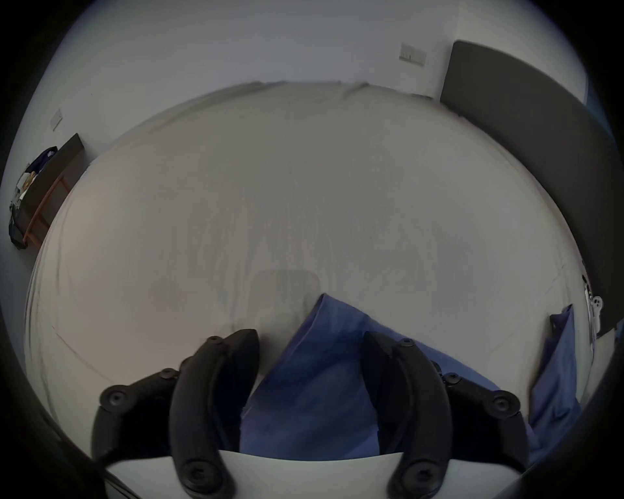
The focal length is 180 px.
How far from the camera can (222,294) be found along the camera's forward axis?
116mm

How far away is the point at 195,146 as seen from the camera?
0.799ft

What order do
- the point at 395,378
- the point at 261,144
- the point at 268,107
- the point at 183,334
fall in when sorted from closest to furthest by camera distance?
the point at 395,378
the point at 183,334
the point at 261,144
the point at 268,107

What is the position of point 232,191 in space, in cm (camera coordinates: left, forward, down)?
(8.2, 17.2, -6.1)

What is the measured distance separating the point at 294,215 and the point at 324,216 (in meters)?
0.03

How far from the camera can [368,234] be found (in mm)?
144

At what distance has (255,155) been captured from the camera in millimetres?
211

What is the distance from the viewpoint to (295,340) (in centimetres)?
10.3

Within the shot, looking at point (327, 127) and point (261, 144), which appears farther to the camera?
point (327, 127)

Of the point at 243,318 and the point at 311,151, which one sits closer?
the point at 243,318

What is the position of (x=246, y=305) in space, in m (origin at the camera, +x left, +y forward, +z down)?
(0.043, 0.112, 0.036)

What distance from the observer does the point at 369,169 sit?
0.20 metres

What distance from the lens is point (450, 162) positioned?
231 millimetres

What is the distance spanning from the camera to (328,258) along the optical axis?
13.2cm

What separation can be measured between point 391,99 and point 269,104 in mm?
429

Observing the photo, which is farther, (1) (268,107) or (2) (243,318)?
(1) (268,107)

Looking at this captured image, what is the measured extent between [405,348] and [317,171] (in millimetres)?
181

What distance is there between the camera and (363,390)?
0.09 meters

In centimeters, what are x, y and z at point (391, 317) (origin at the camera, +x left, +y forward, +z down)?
(-5.2, 10.8, 4.4)

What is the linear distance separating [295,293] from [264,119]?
0.34 meters

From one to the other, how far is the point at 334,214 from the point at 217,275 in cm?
10.6

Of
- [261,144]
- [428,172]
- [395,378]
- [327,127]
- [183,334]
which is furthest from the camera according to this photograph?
[327,127]

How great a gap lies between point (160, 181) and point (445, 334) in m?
0.36
